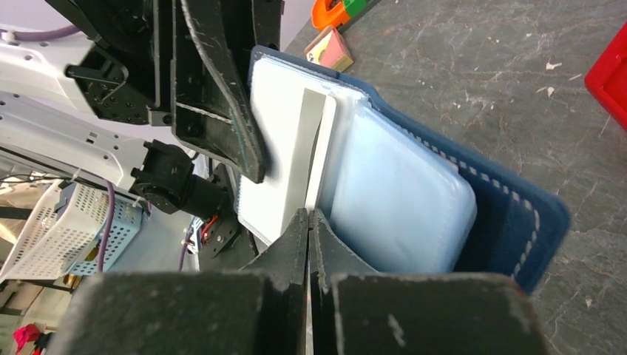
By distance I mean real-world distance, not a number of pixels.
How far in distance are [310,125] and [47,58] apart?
27.7 centimetres

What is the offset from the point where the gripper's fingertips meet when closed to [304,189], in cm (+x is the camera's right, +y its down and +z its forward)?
(-0.2, -1.1, 0.4)

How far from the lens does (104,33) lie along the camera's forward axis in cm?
22.9

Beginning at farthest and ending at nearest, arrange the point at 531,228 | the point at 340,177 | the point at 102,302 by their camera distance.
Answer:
the point at 340,177, the point at 531,228, the point at 102,302

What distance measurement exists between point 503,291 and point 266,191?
140 mm

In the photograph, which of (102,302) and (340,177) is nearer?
(102,302)

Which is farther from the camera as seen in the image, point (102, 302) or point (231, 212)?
point (231, 212)

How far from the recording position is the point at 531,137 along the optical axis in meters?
0.247

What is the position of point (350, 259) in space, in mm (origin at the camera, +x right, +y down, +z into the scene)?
(10, 22, 87)

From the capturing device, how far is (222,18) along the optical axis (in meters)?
0.169

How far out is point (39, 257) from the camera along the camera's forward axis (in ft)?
2.385

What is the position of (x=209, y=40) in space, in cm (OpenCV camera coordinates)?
(-5.2, -7.0, 16.2)

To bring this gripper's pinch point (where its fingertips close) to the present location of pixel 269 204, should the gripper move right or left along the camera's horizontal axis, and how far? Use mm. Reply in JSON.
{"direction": "left", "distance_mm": 20}

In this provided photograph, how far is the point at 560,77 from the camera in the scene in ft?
0.825

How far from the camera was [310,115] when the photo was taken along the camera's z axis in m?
0.143

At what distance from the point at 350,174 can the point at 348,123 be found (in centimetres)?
2.2

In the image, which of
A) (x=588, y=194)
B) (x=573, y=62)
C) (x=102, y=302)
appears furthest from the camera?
(x=573, y=62)

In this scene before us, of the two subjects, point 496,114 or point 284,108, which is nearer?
point 284,108

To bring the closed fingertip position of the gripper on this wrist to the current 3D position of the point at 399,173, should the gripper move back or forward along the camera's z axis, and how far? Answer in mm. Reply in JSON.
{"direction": "back", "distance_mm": 34}

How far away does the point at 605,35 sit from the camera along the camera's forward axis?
0.242 meters

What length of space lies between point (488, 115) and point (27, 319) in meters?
4.469

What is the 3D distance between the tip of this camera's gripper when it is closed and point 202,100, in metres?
0.101

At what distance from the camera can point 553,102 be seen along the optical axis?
0.808 ft

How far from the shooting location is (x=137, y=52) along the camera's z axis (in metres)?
0.249

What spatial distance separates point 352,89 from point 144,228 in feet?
2.593

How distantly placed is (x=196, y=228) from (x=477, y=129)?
18.64 inches

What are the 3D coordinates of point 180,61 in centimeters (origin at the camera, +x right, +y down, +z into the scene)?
(-7.6, -6.8, 18.4)
